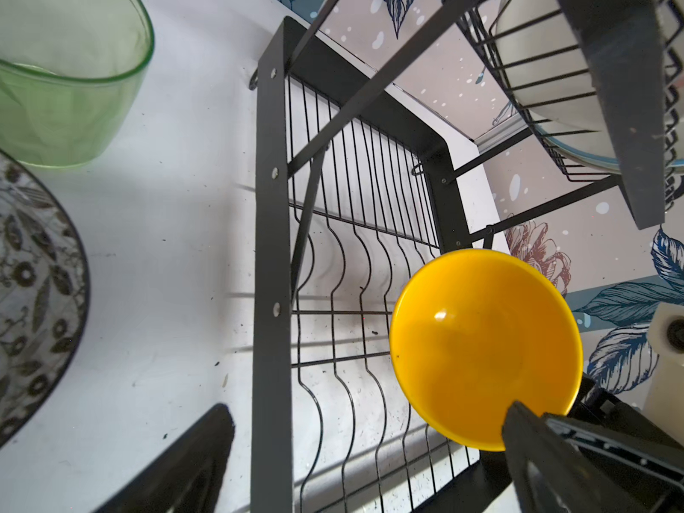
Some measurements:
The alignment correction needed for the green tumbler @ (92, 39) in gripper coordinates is 15.3 cm to the left and 11.4 cm up.
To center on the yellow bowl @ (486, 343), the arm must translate right.
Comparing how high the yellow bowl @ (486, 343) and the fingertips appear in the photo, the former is higher.
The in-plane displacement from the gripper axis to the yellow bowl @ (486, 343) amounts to 8.5 cm to the right and 5.6 cm down.
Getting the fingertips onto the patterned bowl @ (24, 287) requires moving 13.8 cm to the left, 2.2 cm up and 3.9 cm forward.
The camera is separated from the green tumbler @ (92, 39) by 16.3 cm.
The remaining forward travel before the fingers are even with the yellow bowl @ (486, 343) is 9.0 cm.
